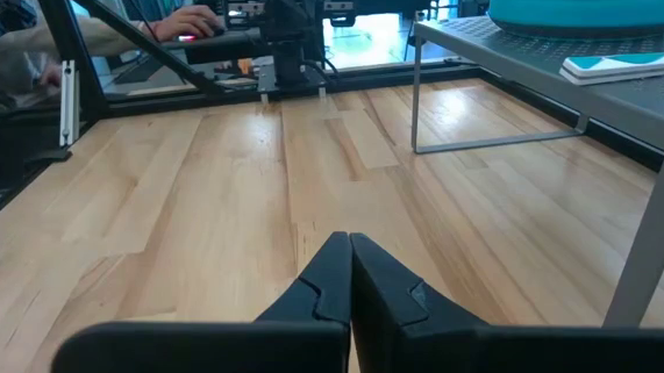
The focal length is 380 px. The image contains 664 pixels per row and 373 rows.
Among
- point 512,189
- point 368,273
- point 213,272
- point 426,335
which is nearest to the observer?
point 426,335

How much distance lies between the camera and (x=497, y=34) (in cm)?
31.7

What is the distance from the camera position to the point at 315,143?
0.517m

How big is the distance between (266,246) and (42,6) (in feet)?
1.851

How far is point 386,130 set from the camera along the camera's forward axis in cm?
54.1

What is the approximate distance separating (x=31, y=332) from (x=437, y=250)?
316 mm

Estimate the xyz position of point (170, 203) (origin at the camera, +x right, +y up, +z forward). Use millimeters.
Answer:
(-177, -19, 405)

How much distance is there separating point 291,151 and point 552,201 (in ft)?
0.993

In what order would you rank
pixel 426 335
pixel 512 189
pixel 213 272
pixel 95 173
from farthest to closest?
pixel 95 173, pixel 512 189, pixel 213 272, pixel 426 335

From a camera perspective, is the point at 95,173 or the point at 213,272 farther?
the point at 95,173

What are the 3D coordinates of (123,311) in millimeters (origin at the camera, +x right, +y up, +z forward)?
(-157, -95, 278)

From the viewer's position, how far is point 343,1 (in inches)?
20.29

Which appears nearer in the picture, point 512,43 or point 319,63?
point 512,43

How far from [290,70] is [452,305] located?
662mm

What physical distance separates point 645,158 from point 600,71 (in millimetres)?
315

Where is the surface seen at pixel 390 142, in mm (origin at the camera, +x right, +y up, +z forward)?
(76, 59, 506)

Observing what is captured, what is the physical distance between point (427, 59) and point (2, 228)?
76.3 centimetres

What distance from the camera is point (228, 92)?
2.235 ft

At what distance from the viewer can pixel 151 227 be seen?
14.59 inches

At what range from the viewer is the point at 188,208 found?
39.6 cm

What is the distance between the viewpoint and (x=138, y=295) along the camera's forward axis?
0.959 ft

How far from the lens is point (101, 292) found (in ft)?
0.974

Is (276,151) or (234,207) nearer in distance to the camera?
(234,207)
